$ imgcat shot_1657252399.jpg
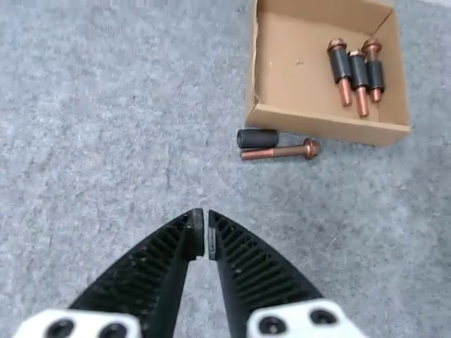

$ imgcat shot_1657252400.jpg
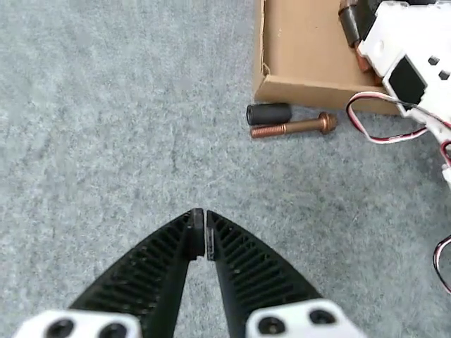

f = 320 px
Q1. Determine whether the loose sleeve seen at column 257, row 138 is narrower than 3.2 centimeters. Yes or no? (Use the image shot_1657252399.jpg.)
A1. Yes.

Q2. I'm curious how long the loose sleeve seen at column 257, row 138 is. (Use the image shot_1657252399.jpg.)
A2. Roughly 3.9 centimeters.

